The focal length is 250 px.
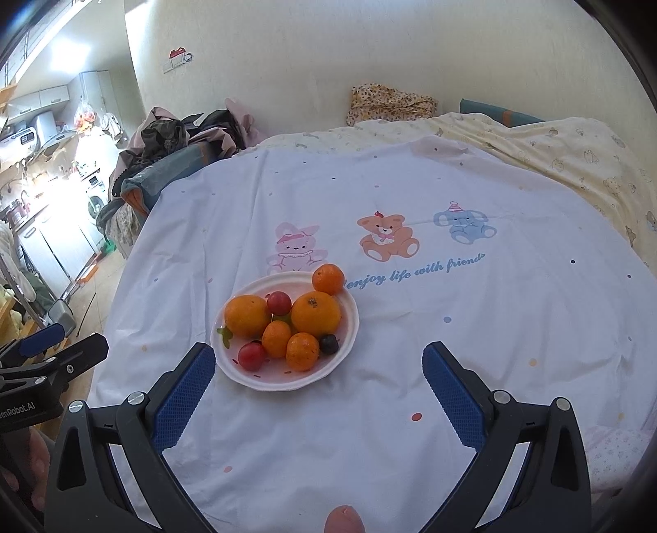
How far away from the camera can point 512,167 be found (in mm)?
525

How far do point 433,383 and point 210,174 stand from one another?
825 mm

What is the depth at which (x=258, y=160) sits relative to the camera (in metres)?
0.767

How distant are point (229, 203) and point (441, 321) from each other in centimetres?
56.3

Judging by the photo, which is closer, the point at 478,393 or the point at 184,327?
the point at 478,393

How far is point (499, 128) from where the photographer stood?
0.706 meters

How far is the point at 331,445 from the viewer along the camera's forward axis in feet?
0.684

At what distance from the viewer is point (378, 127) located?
3.405ft

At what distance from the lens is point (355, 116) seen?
1410mm

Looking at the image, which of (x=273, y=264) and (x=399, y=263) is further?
(x=273, y=264)

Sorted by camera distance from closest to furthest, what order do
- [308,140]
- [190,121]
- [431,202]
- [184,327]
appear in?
[184,327], [431,202], [308,140], [190,121]

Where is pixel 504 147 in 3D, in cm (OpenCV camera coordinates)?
(63.6, -42.8, 61.2)

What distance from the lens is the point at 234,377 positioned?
26.3 centimetres

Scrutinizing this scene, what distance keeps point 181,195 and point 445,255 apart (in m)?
0.621

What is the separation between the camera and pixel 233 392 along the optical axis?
268mm

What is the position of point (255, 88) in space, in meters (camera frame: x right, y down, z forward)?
(-0.401, -1.168, 1.253)

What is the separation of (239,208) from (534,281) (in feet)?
2.076

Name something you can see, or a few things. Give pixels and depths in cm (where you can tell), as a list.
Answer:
- white sheet (452, 328): 27.9 cm
- small floral cushion (390, 103): 132.3 cm
- yellowish patterned blanket (575, 152)
- white plate (324, 366): 27.2 cm
